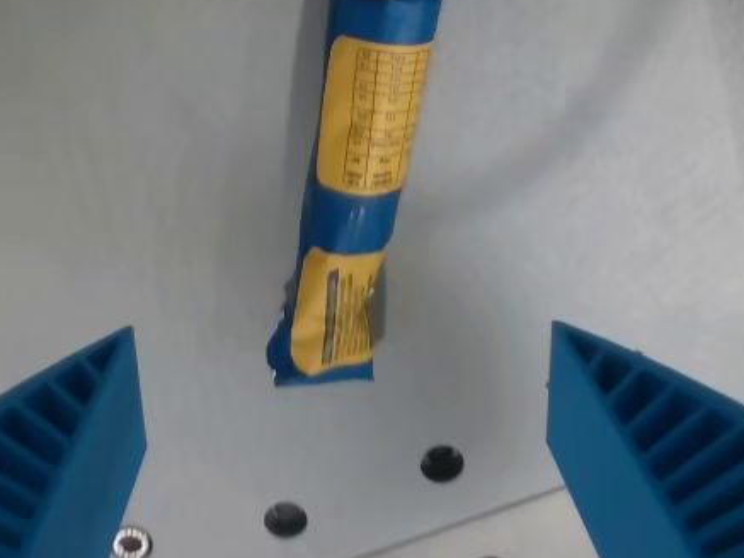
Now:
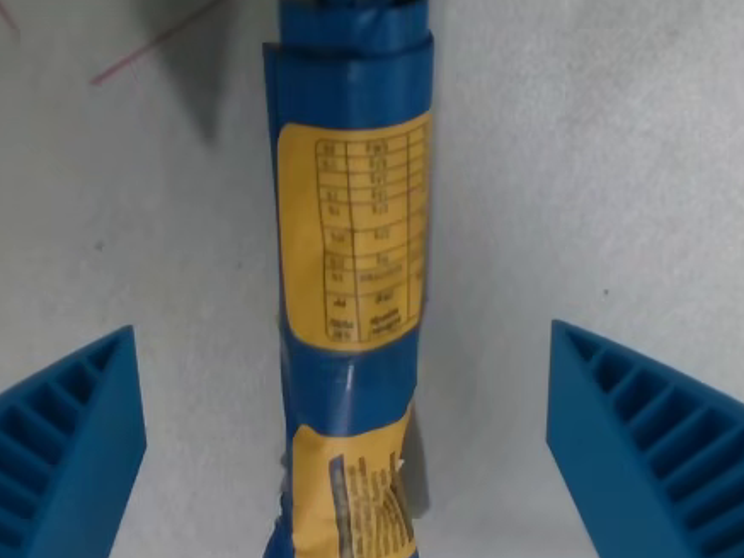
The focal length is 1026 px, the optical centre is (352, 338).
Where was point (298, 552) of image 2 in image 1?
[293, 341]
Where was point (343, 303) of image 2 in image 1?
[357, 160]
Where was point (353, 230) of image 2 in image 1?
[373, 111]
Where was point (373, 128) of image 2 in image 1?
[397, 45]
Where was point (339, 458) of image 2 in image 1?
[336, 271]
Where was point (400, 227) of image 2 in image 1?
[403, 115]
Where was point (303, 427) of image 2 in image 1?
[314, 248]
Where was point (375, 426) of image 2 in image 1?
[364, 251]
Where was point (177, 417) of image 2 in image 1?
[219, 242]
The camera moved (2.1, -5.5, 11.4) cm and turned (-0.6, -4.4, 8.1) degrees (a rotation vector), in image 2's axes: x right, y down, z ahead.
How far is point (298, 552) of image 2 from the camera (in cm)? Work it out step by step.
In image 1: (293, 341)
Lens distortion: small
Corrected for the turn = (293, 341) rotated by (0.6, 4.4, -8.1) degrees = (372, 333)
Parallax in y = 333 - 552 = -219 px
Pixels from centre = 333 - 338 = -5 px
Depth = (focal length * move down - pixels from centre * move ahead) / parallax = (1026 * (-5.5) - (-5) * 11.4) / (-219) = (-5643 - (-57)) / (-219) = -5586 / (-219) = 25.5 cm
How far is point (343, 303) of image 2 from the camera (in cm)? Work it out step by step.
In image 1: (357, 160)
Lens distortion: small
Corrected for the turn = (357, 160) rotated by (0.6, 4.4, -8.1) degrees = (410, 144)
Parallax in y = 144 - 303 = -159 px
Pixels from centre = 144 - 338 = -194 px
Depth = (focal length * move down - pixels from centre * move ahead) / parallax = (1026 * (-5.5) - (-194) * 11.4) / (-159) = (-5643 - (-2211.6)) / (-159) = -3431.4 / (-159) = 21.6 cm
